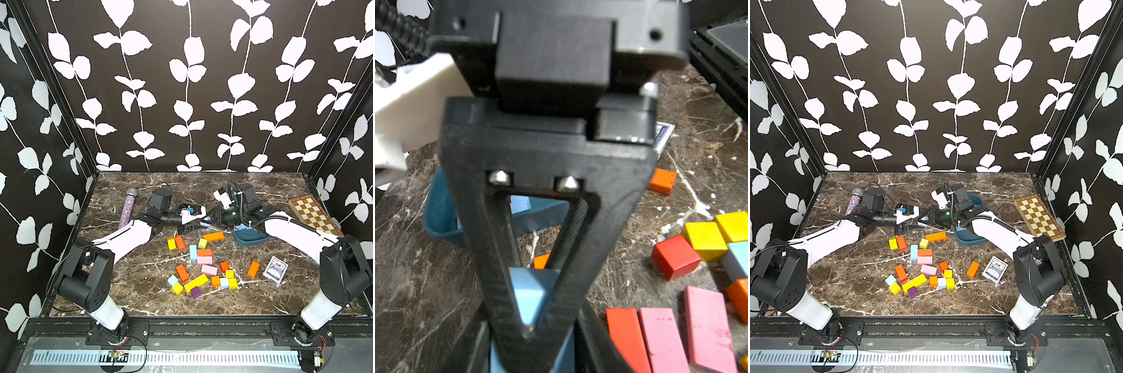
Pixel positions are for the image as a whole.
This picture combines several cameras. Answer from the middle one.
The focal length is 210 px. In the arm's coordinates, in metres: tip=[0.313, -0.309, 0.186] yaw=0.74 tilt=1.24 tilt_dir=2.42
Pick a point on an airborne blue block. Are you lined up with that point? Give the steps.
Airborne blue block: at (530, 295)
Going straight down, the gripper lands at: (530, 299)
Offset right in the picture ≈ 0.007 m
Offset up in the picture ≈ -0.005 m
Picture right, in the arm's axes = (cos(yaw), sin(yaw)) = (cos(0.74), sin(0.74)) = (0.738, 0.674)
Picture up, in the arm's axes = (-sin(yaw), cos(yaw)) = (-0.674, 0.738)
Move = offset right · picture right + offset up · picture up = 0.007 · (0.738, 0.674) + (-0.005) · (-0.674, 0.738) = (0.009, 0.001) m
Goal = tip + move = (0.313, -0.309) + (0.009, 0.001) = (0.322, -0.308) m
Length of the move = √(0.009² + 0.001²) = 0.009 m
Lined up (within 0.02 m)? 0.009 < 0.02, so yes
